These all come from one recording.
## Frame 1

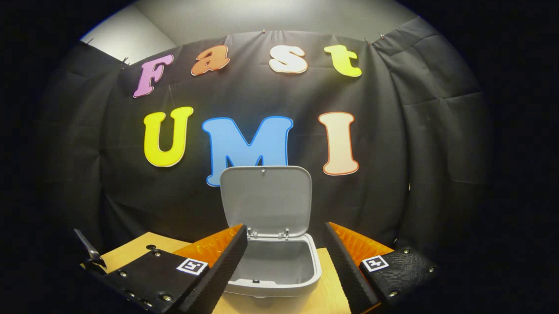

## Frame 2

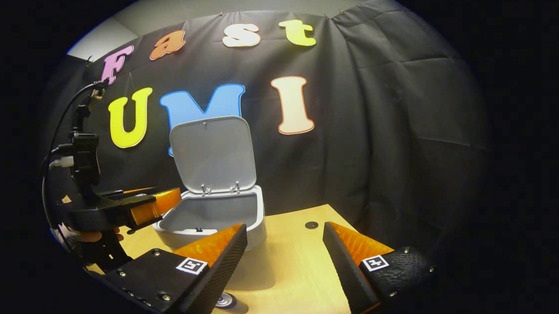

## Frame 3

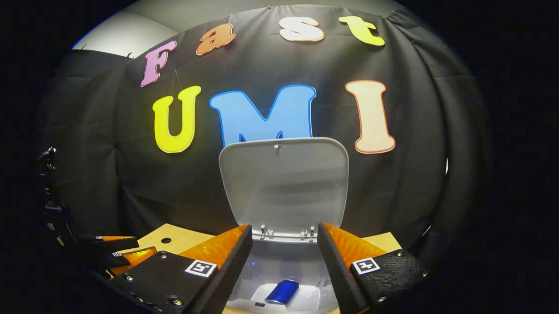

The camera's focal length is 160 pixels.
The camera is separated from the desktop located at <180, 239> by 50.0 centimeters.
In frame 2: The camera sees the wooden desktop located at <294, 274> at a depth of 31.7 centimeters.
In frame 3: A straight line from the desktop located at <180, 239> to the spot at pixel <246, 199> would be 57.3 centimeters long.
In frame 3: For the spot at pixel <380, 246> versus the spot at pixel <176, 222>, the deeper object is the spot at pixel <176, 222>.
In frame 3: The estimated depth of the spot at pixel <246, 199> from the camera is 23.6 centimeters.
